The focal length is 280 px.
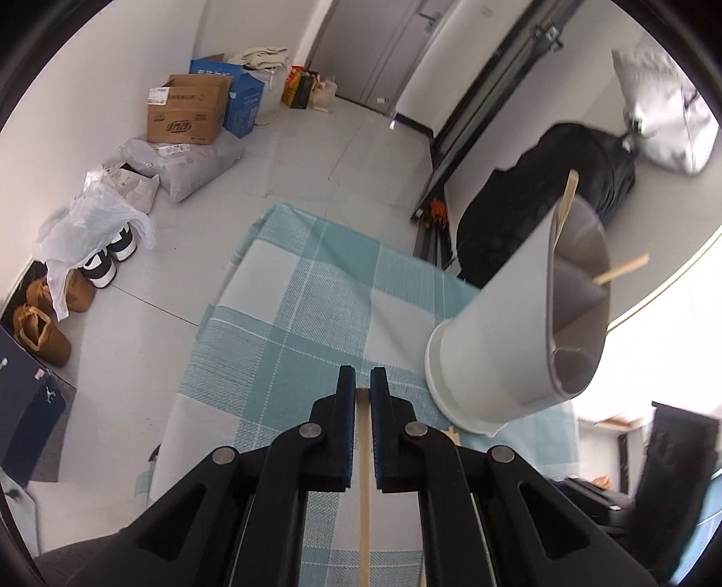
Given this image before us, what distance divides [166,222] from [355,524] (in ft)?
2.86

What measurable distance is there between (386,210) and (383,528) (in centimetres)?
110.7

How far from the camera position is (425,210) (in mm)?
1055

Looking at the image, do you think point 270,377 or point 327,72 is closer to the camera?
point 270,377

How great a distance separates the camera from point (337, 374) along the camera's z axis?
0.20 meters

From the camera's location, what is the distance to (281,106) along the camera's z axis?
133.6 cm

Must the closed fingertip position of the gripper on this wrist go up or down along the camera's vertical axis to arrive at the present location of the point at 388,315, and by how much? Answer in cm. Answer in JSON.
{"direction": "up", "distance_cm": 2.8}

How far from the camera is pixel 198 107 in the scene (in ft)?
1.95

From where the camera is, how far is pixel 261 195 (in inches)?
34.19

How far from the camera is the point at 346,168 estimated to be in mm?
1174

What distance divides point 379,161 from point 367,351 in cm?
139.2

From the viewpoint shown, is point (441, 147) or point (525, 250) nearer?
point (525, 250)

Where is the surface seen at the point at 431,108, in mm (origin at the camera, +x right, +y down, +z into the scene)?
(592, -1657, 1815)

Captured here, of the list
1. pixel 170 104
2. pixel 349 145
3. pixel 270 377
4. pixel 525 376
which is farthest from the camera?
pixel 349 145

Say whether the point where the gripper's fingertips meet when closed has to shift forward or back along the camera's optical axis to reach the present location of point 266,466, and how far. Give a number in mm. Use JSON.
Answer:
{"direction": "back", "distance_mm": 70}

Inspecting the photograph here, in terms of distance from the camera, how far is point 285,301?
0.21 metres

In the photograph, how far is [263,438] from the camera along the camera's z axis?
0.506ft

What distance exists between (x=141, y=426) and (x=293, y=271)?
0.51m

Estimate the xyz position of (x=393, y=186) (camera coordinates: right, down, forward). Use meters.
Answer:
(0.159, -0.583, 1.240)

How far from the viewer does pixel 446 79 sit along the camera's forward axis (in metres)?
1.57

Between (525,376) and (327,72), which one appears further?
(327,72)

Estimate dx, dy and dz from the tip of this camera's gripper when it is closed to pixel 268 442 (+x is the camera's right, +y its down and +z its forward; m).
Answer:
(-0.057, 0.049, 0.023)

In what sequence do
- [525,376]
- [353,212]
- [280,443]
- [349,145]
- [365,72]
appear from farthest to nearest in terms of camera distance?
[365,72] → [349,145] → [353,212] → [525,376] → [280,443]

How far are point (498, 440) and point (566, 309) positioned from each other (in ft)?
0.45

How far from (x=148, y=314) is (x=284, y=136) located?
1067 mm

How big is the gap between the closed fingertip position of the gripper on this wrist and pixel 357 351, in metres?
0.09

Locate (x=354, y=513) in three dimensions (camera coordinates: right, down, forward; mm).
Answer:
(-3, 135, 148)
